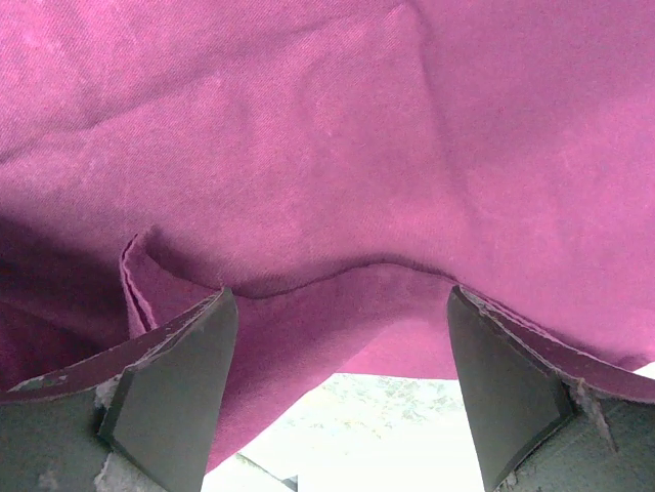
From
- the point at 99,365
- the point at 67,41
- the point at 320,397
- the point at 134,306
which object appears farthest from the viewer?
the point at 320,397

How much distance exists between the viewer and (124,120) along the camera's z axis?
0.17 metres

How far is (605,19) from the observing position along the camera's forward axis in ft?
0.54

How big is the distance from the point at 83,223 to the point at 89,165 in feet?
0.10

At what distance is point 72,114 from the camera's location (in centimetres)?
17.0

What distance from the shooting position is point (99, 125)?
0.17 m

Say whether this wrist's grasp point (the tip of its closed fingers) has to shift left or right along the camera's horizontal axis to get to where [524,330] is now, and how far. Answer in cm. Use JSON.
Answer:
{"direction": "right", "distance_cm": 4.2}

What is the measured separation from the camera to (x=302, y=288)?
0.744ft

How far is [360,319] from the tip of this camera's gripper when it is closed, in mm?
57

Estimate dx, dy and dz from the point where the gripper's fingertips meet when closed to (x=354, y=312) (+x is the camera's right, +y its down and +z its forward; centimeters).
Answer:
(0.8, 1.3, 5.6)

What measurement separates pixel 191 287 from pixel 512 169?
16.3 centimetres

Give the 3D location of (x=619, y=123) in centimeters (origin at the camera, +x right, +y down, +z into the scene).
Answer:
(13.2, -5.5, 19.3)

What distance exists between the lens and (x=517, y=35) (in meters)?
0.17

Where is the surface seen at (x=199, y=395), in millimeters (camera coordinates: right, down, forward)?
(-32, 37, 112)

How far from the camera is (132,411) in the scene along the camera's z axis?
7.8cm

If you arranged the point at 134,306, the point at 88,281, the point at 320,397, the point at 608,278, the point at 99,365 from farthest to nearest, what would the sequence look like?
1. the point at 320,397
2. the point at 608,278
3. the point at 88,281
4. the point at 134,306
5. the point at 99,365

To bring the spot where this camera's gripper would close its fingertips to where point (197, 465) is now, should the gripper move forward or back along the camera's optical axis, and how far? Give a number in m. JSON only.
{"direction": "back", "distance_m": 0.038}

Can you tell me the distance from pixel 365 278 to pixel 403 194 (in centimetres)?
4.6

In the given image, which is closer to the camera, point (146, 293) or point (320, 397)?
point (146, 293)

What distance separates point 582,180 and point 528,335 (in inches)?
5.75

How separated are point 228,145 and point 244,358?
8.8cm

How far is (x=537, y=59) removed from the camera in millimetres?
173

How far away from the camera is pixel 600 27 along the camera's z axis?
16.7 cm

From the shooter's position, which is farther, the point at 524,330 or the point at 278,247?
the point at 278,247

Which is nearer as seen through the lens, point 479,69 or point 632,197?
point 479,69

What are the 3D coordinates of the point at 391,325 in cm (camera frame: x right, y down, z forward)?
(3.2, 3.9, 21.6)

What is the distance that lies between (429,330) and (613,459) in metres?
0.18
